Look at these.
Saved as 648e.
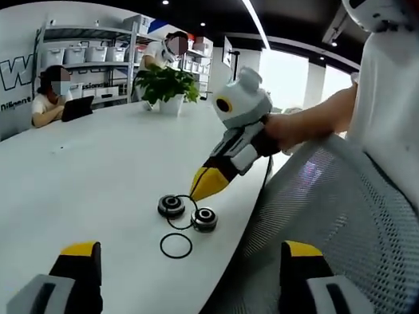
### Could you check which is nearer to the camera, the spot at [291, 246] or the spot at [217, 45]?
The spot at [291, 246].

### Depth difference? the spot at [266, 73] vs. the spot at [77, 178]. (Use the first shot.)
4.73m.

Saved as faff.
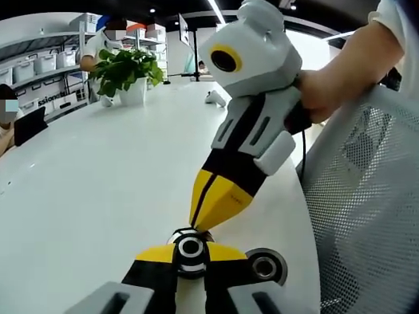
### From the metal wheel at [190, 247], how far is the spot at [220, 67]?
0.15m.

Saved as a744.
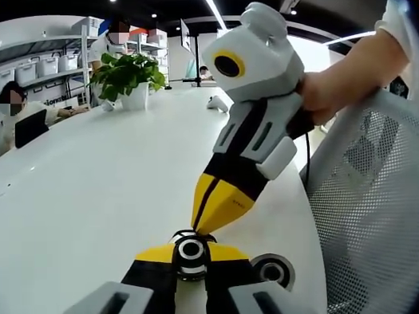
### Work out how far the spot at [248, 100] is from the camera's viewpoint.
0.15m.

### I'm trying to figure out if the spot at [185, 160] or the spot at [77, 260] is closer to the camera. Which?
The spot at [77, 260].

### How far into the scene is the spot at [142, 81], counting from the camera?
0.67m.

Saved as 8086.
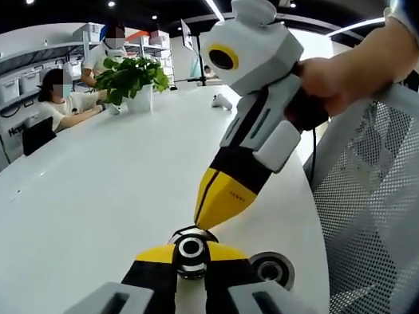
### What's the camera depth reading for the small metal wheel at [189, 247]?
0.12m.

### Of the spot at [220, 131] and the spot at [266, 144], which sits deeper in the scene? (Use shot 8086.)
The spot at [220, 131].

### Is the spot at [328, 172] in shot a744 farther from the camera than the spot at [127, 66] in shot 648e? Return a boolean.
False

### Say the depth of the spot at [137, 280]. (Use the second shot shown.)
0.06m.

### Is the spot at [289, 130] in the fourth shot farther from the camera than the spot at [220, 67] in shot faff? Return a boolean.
False

